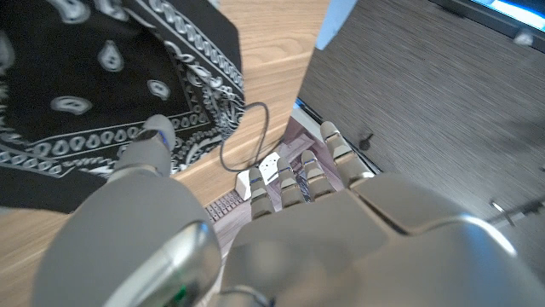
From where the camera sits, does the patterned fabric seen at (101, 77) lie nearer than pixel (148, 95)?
yep
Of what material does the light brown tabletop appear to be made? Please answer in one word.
Wood
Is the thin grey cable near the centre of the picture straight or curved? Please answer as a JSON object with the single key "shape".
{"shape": "curved"}
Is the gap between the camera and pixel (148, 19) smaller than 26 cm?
yep
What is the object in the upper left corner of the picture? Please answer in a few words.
A black and white bandana
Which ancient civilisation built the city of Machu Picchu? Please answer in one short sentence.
Machu Picchu was built by the Inca civilisation.
